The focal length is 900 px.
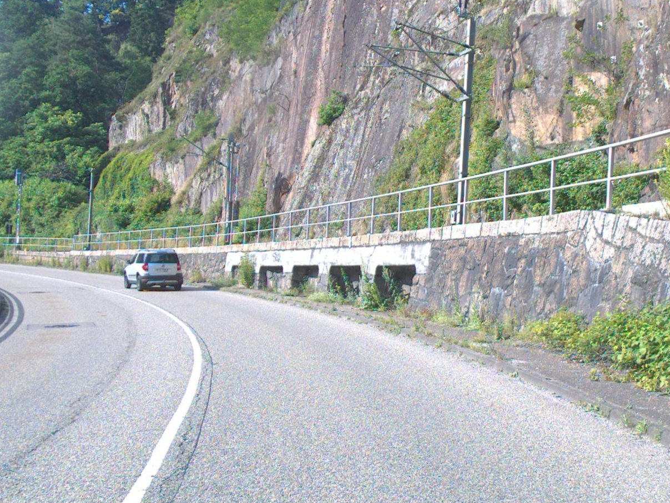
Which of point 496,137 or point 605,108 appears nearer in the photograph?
point 605,108

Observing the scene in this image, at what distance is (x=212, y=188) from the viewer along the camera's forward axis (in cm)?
7238

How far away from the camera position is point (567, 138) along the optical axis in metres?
30.4

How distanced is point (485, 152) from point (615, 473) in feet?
92.5

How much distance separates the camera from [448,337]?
16448mm

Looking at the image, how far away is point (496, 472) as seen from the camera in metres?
6.59

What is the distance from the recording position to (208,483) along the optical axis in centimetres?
654

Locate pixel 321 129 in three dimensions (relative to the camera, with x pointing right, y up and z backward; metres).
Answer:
(-0.84, 7.41, -57.82)

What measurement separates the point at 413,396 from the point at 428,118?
3297 cm

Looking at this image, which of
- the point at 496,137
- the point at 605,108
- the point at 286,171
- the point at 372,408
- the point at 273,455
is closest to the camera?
the point at 273,455

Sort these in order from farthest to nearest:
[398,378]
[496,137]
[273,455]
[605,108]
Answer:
[496,137], [605,108], [398,378], [273,455]

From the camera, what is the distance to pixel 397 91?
158ft

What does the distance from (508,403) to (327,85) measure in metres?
50.1

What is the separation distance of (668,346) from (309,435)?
14.7ft

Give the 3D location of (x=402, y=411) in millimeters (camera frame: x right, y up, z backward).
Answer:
(721, -1631, -9534)

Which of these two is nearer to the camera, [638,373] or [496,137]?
[638,373]

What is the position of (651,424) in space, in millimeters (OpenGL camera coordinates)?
(2867, -1496, -7921)

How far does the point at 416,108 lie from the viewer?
4395 cm

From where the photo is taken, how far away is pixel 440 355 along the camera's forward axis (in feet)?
48.5

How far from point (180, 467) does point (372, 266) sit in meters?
18.3

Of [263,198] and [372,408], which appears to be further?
[263,198]

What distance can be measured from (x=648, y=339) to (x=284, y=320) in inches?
535

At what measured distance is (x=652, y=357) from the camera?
34.0ft
